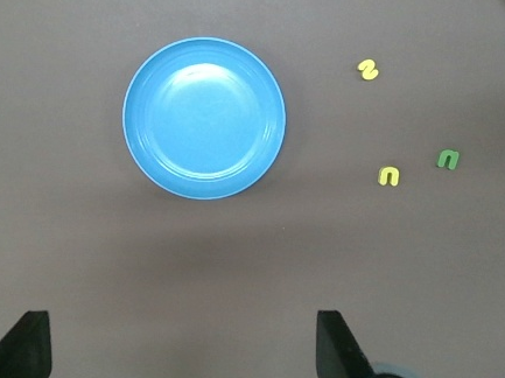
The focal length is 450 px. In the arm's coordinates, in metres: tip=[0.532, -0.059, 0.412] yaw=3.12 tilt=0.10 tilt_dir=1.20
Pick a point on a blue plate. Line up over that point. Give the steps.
Blue plate: pixel (203, 116)
Where the gripper would land: (216, 140)
Offset right in the picture ≈ -0.016 m
Offset up in the picture ≈ 0.031 m
Picture right, in the arm's axes = (cos(yaw), sin(yaw)) = (cos(3.12), sin(3.12)) = (-1.000, 0.022)
Picture up, in the arm's axes = (-sin(yaw), cos(yaw)) = (-0.022, -1.000)
Move = offset right × picture right + offset up × picture up = -0.016 × (-1.000, 0.022) + 0.031 × (-0.022, -1.000) = (0.015, -0.031) m
New position = tip + move = (0.532, -0.059) + (0.015, -0.031) = (0.547, -0.090) m
Distance to move = √(0.015² + (-0.031)²) = 0.034 m
Lined up before the move (within 0.02 m)? 0.034 ≥ 0.02, so no
